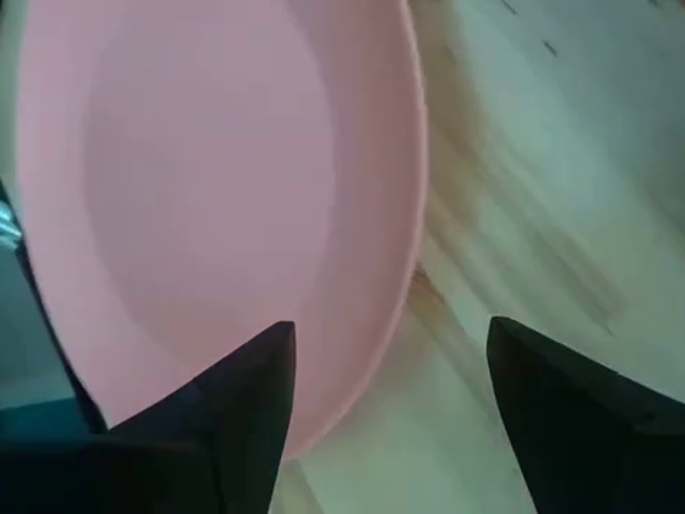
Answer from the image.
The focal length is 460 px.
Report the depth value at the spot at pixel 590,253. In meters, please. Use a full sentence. The distance between the lens and the spot at pixel 590,253 is 0.116 m.
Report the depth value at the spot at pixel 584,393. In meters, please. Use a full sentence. The distance between the lens and the spot at pixel 584,393 is 0.069 m.
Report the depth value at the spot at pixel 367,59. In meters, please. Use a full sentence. The distance between the lens and the spot at pixel 367,59 is 0.146 m.
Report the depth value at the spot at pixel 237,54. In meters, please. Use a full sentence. The distance between the lens and the spot at pixel 237,54 is 0.178 m.
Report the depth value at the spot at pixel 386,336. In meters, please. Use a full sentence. The distance between the lens and the spot at pixel 386,336 is 0.142 m.
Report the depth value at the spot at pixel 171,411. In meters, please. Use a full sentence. The distance between the lens and the spot at pixel 171,411 is 0.064 m.
